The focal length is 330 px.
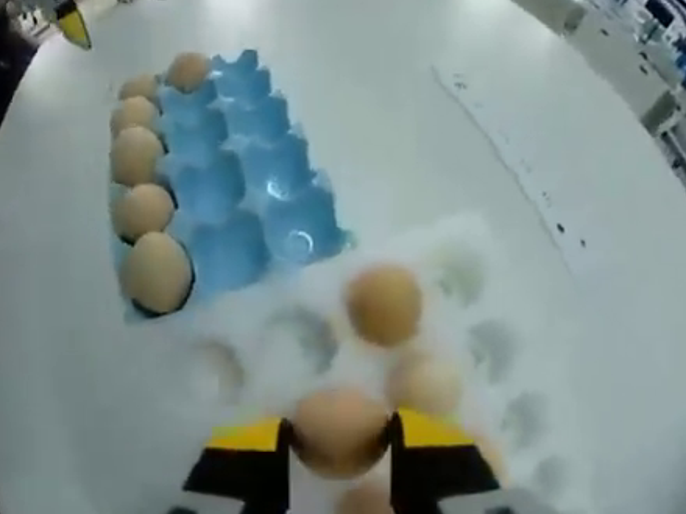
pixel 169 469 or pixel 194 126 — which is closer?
pixel 169 469

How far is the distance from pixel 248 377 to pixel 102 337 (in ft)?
0.371

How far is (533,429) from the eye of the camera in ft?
0.600

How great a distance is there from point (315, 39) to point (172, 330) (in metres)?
0.361

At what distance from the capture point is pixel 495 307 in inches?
7.58

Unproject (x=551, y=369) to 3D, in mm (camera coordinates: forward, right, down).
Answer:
(206, 161, 87)

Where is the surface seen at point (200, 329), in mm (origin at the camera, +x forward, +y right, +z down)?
(157, -75, 38)

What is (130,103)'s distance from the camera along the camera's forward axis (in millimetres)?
192

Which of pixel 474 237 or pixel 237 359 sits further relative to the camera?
pixel 474 237

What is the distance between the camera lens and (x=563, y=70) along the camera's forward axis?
0.461 metres

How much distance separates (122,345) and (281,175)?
0.511 feet

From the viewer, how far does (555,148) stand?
0.322 metres

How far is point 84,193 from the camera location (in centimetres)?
20.9

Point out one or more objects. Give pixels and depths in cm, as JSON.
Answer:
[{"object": "blue egg tray", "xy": [247, 184], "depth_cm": 19.4}, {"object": "white tray", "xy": [493, 287], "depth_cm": 19.9}]

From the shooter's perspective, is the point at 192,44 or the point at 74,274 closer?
the point at 74,274

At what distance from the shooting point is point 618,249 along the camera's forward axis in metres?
0.274

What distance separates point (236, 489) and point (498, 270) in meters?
0.200

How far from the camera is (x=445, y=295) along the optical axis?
0.617 feet
